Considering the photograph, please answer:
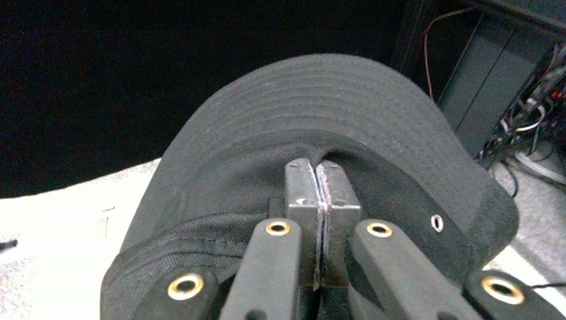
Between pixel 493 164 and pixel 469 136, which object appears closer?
pixel 469 136

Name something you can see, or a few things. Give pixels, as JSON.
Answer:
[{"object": "hat", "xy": [321, 108]}]

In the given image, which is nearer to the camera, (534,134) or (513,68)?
(513,68)

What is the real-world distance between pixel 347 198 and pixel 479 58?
4.441 feet

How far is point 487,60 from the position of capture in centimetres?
110.6

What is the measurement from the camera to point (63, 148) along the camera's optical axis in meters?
0.990

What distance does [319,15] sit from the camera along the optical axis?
1.066 m

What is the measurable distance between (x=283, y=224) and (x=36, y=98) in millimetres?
1080

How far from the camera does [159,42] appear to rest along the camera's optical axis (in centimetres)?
89.2

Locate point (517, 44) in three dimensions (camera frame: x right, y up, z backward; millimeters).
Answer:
(825, 408, -1007)

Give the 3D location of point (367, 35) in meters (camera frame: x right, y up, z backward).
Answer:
(0.365, 0.534, -1.226)

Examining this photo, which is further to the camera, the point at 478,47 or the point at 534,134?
the point at 534,134

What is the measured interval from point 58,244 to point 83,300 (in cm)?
11.4

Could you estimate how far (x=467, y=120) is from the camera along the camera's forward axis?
125.7 centimetres

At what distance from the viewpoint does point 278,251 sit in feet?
0.212

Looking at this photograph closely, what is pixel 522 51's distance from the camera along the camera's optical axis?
3.286 feet

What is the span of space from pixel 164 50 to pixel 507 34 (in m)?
1.184

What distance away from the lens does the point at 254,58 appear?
1073 millimetres
